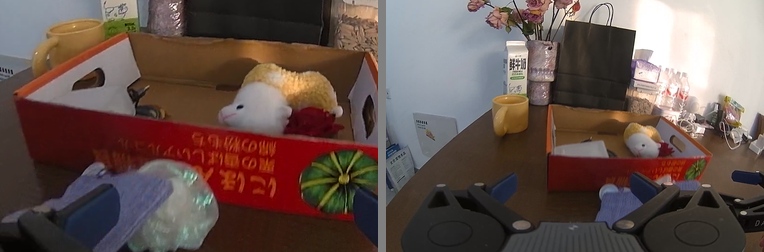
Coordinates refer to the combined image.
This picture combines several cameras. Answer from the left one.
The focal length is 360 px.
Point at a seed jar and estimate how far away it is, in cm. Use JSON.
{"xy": [362, 30], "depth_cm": 55.0}
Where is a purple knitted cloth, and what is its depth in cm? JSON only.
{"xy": [136, 197], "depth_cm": 17.2}
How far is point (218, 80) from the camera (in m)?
0.48
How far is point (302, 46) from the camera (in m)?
0.44
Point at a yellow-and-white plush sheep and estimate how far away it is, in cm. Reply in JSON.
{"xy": [280, 100], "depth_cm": 34.4}
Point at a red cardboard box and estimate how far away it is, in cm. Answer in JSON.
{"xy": [237, 160], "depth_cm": 25.2}
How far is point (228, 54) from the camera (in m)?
0.46
